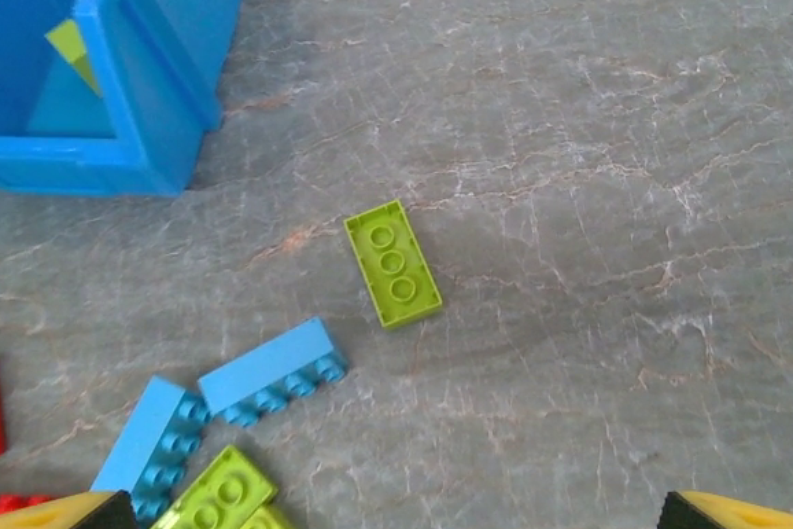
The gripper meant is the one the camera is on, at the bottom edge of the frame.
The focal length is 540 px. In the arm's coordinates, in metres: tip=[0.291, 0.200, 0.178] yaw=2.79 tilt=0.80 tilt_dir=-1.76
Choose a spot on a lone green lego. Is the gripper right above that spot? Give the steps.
Lone green lego: pixel (393, 263)
Spot straight below the gripper: (453, 507)
Gap right in the picture: about -0.026 m
Gap up in the picture: about 0.121 m
Picture right, in the arm's axes = (cos(yaw), sin(yaw)) = (cos(2.79), sin(2.79)) = (-0.939, 0.344)
Picture up, in the arm's axes = (-sin(yaw), cos(yaw)) = (-0.344, -0.939)
Move = gap right * picture right + gap up * picture up = -0.026 * (-0.939, 0.344) + 0.121 * (-0.344, -0.939) = (-0.017, -0.123) m
Target = tip + move = (0.291, 0.200) + (-0.017, -0.123) = (0.274, 0.077) m
Length of the move = sqrt((-0.017)^2 + (-0.123)^2) = 0.124 m
Lined up (within 0.02 m)? 0.124 >= 0.02, so no
